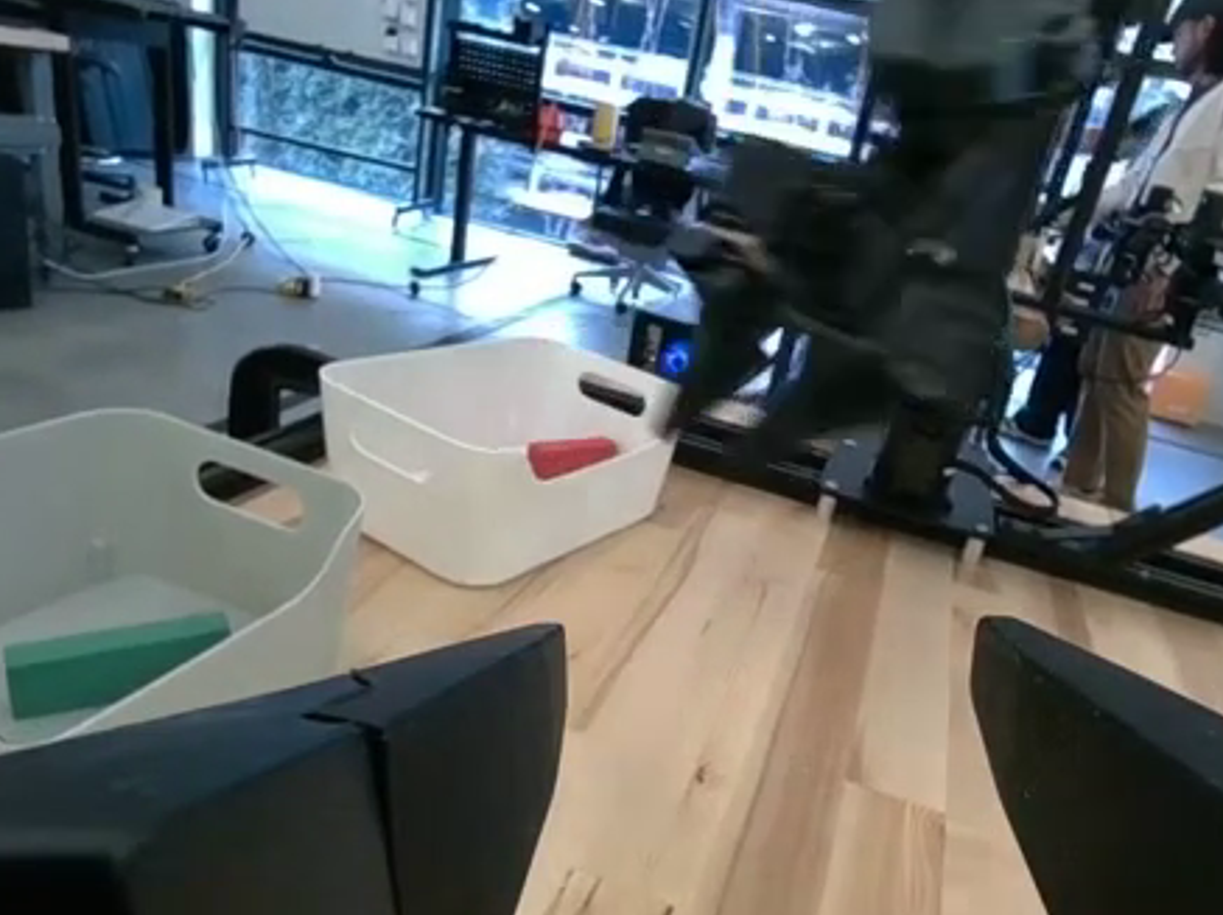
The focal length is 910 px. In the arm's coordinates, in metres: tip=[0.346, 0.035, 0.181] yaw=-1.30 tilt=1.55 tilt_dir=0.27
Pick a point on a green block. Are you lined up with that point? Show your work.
Green block: at (76, 672)
Spot straight below the gripper: below the picture
Gap right in the picture ≈ -0.199 m
Gap up in the picture ≈ 0.183 m
Picture right, in the arm's axes = (cos(yaw), sin(yaw)) = (cos(-1.30), sin(-1.30)) = (0.267, -0.964)
Picture up, in the arm's axes = (-sin(yaw), cos(yaw)) = (0.964, 0.267)
Move = gap right * picture right + gap up * picture up = -0.199 * (0.267, -0.964) + 0.183 * (0.964, 0.267) = (0.123, 0.241) m
Goal = tip + move = (0.346, 0.035) + (0.123, 0.241) = (0.469, 0.276) m
Length of the move = sqrt(0.123^2 + 0.241^2) = 0.271 m
Lined up (within 0.02 m)? 0.271 >= 0.02, so no
